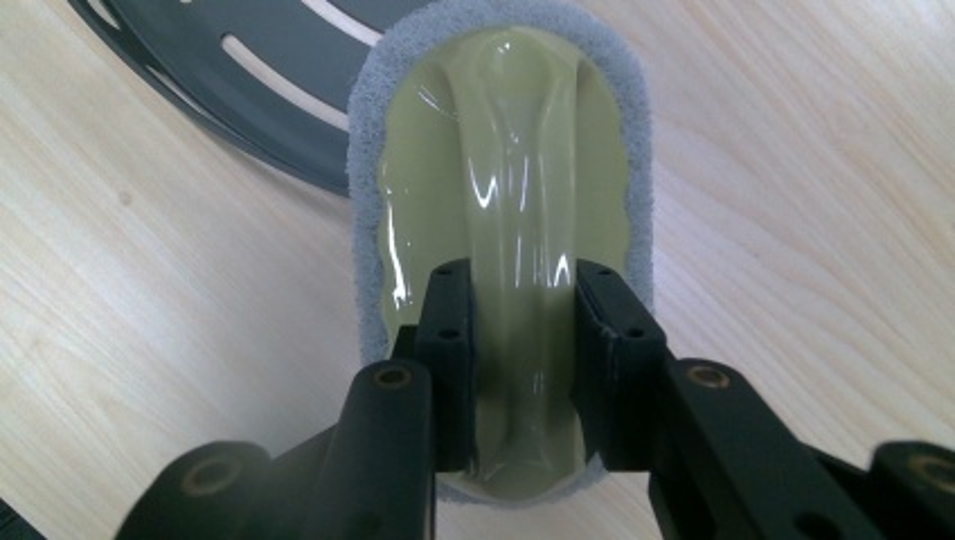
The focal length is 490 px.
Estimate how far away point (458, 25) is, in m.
0.120
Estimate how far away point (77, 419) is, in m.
0.237
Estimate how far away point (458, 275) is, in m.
0.096
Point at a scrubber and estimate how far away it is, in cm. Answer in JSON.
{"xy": [498, 118], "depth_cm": 9.4}
